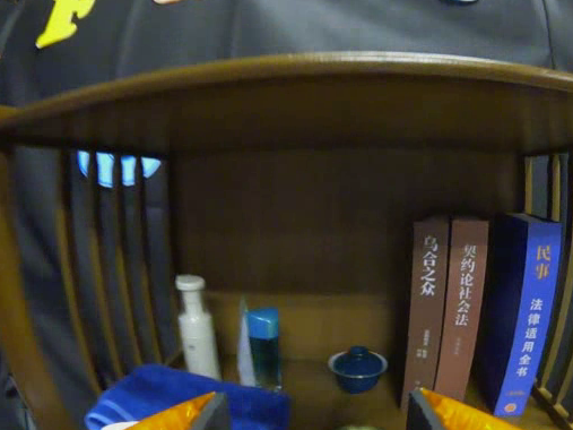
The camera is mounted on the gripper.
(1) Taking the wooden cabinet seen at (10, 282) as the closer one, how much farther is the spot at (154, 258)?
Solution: 0.293 metres
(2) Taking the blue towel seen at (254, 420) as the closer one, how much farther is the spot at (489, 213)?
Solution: 0.174 metres
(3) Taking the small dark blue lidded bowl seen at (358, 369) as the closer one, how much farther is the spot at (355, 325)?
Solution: 0.103 metres
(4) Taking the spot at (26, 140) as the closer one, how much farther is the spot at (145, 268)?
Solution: 0.199 metres
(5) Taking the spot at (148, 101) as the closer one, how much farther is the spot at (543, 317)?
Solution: 0.081 metres
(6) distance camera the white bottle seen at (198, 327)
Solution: 0.429 metres
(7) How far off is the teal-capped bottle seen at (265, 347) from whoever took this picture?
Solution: 0.415 metres
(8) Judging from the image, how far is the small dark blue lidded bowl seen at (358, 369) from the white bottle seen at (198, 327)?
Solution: 0.208 metres
